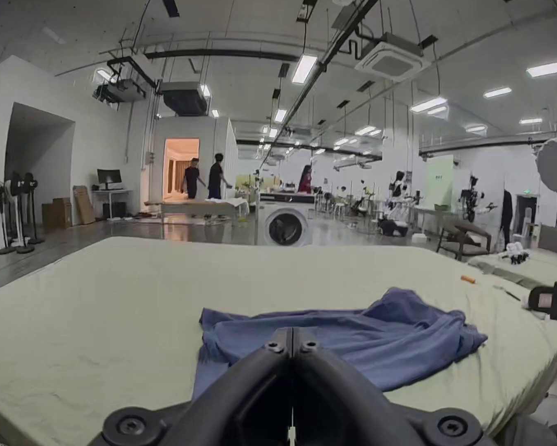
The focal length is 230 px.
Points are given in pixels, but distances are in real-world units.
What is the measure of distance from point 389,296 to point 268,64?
8670 mm

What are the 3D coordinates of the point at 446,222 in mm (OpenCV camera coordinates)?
(1899, -17, 2189)

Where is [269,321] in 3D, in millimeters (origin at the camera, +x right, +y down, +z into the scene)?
(-21, 222, 493)

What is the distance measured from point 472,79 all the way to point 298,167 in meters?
7.346

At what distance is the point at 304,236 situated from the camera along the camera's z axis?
2.473 meters

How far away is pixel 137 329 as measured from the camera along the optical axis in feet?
1.390

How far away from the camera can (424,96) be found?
7.103m

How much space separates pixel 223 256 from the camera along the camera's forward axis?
104.2cm

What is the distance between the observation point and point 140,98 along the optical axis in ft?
17.547

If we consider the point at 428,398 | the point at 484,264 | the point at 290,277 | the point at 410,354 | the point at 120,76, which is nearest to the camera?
the point at 428,398

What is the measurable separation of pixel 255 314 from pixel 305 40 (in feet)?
23.675

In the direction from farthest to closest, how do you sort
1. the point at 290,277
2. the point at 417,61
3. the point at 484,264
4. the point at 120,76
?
the point at 120,76
the point at 417,61
the point at 484,264
the point at 290,277

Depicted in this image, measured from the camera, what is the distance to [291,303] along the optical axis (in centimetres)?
63.5

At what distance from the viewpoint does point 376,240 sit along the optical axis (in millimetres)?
4579

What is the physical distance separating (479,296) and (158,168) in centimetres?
776.2

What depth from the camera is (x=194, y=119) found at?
21.789ft

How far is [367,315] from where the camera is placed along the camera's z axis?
1.744 feet

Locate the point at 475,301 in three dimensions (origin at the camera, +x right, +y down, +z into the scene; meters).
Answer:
(0.675, 0.268, 0.577)

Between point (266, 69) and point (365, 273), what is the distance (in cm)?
866.9

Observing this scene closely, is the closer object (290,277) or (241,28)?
(290,277)

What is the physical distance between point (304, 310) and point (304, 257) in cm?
50.8

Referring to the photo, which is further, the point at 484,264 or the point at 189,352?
the point at 484,264

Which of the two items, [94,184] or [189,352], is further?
[94,184]
